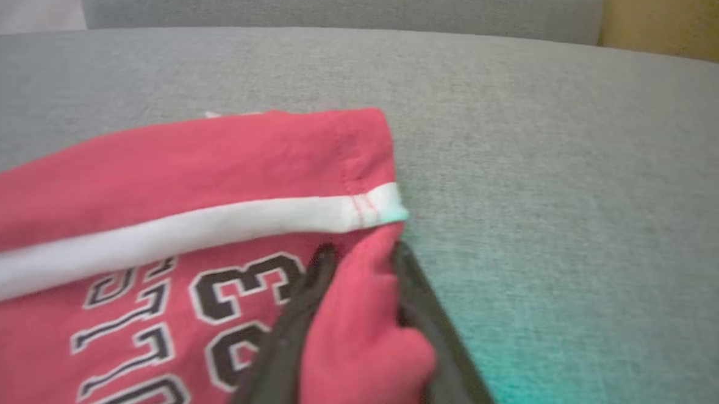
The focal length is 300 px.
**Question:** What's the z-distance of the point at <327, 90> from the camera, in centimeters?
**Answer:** about 14.2 centimeters

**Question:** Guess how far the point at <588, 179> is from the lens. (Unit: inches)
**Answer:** about 4.7 inches

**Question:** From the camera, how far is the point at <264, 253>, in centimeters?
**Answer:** about 10.0 centimeters

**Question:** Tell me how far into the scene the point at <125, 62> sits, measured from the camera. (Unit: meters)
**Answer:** about 0.151 meters

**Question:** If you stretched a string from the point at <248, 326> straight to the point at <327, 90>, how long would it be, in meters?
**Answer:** about 0.105 meters

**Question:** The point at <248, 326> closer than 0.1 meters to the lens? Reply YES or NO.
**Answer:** YES

